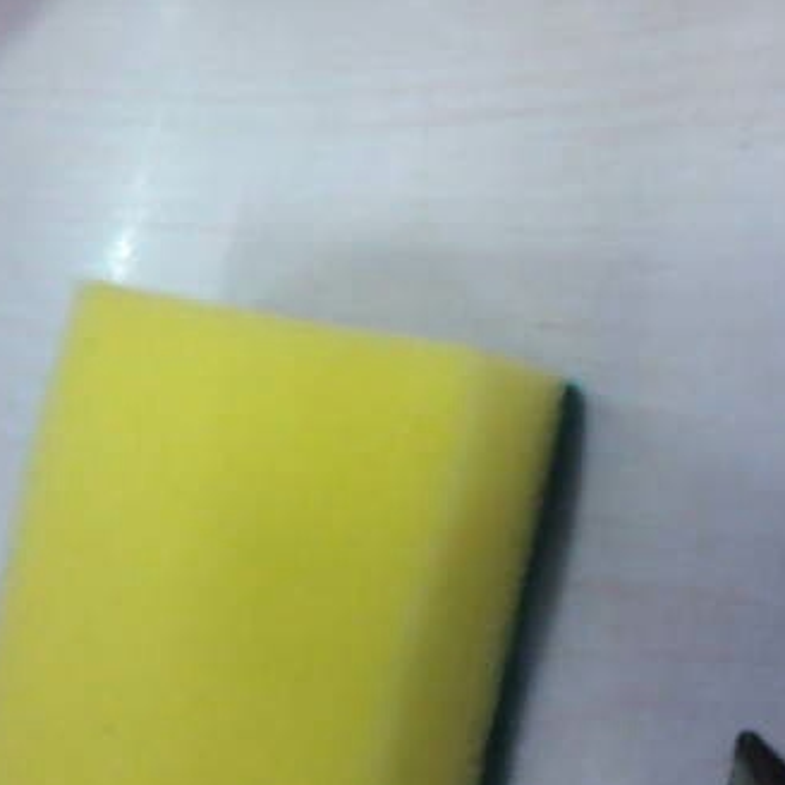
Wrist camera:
Along the approach direction, how far is the sponge at x=238, y=688 past the fingertips?
-> 0.9in
Left/right offset of the sponge at x=238, y=688 with respect to the end effector?
-> left 0.4in
